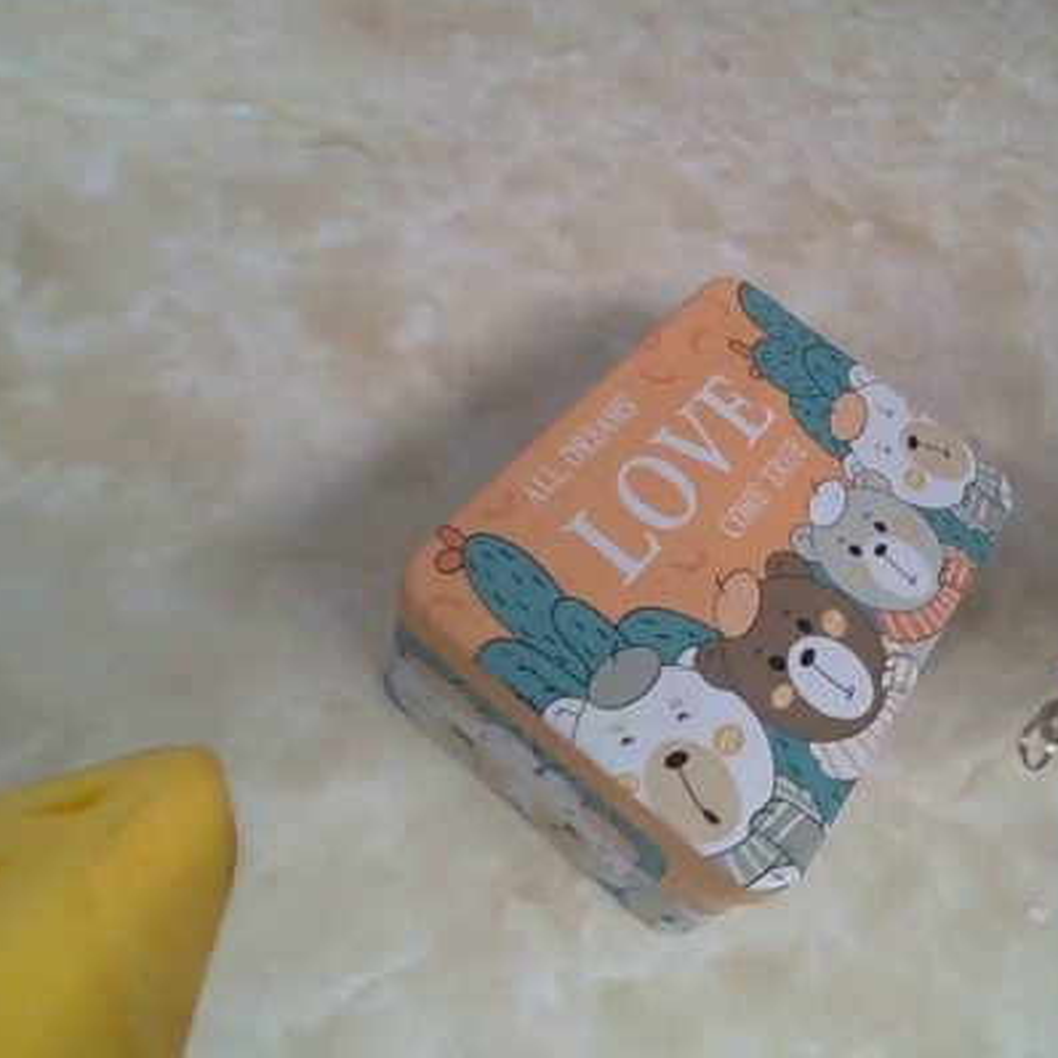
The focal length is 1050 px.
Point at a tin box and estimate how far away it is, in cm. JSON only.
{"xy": [670, 632], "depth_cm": 28.6}
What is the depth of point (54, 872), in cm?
6.9
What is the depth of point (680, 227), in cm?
49.1
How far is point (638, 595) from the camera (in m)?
0.29
